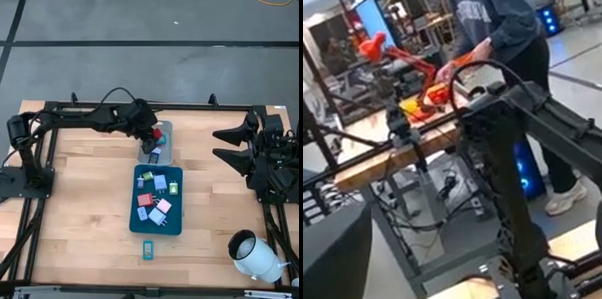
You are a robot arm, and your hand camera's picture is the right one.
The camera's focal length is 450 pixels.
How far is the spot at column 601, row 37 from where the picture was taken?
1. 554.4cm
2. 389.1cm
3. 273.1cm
1
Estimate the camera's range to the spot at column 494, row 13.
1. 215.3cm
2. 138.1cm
1
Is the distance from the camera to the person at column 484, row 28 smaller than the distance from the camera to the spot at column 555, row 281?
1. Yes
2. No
2
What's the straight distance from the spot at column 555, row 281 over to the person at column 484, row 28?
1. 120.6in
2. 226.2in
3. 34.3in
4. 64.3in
4
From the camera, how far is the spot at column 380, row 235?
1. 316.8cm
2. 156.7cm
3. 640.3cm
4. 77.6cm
1
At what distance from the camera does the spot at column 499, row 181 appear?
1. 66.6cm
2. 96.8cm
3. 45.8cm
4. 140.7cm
1
